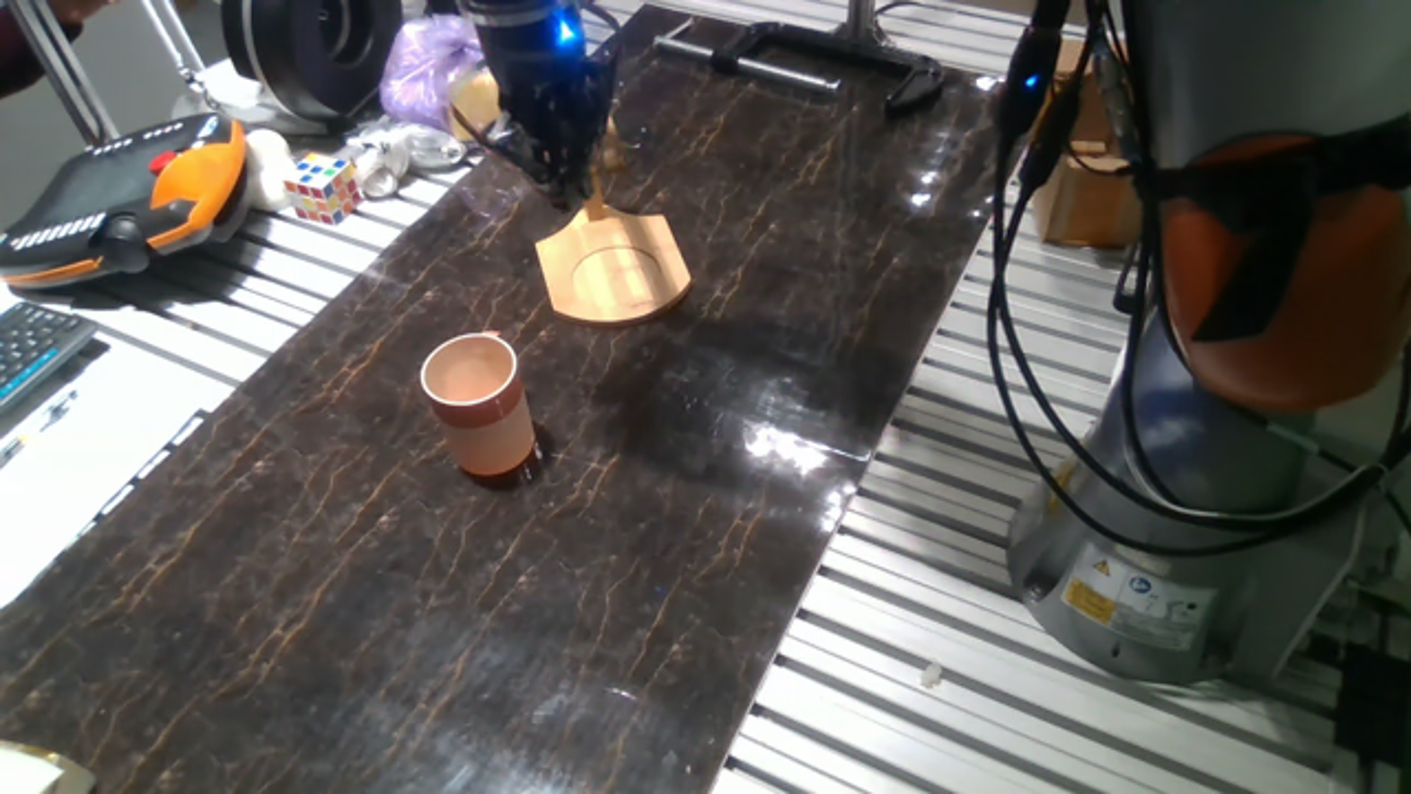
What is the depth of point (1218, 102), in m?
0.459
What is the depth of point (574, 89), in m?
0.757
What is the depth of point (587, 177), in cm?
82.2
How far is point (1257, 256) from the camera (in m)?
0.468
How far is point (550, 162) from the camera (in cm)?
78.0
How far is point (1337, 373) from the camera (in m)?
0.472
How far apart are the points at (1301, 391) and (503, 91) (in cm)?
54.1
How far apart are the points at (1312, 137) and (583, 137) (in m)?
0.514
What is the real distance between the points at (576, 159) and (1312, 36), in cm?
53.1
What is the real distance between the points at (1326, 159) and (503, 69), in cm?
51.0
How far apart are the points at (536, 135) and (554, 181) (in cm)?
4.6
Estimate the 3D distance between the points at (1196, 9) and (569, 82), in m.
0.447
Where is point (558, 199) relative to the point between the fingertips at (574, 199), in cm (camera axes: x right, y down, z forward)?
-0.9, 0.5, -2.4
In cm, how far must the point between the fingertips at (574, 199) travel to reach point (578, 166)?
2.9
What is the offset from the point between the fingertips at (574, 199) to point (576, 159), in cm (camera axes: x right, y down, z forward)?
0.4, -2.8, -2.0
